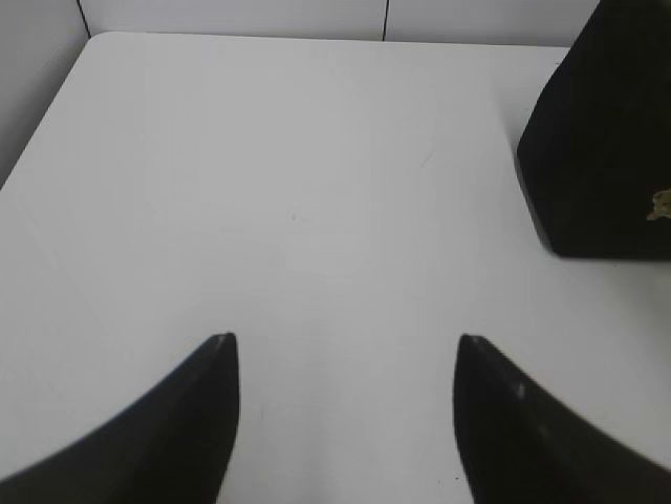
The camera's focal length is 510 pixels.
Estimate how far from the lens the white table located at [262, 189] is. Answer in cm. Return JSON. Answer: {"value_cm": 47.5}
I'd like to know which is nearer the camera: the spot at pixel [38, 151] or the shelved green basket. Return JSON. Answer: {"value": null}
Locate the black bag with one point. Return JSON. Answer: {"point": [603, 146]}
